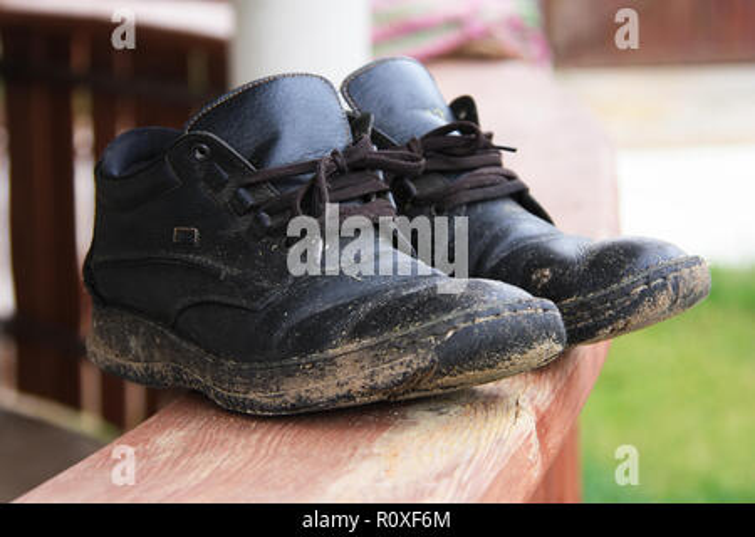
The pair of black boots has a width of 0.204 meters.
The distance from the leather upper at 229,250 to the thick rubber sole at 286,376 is 0.091 meters.
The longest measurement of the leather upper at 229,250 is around 0.268 meters.
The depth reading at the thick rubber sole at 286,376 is 0.951 meters.
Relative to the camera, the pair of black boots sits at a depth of 0.946 meters.
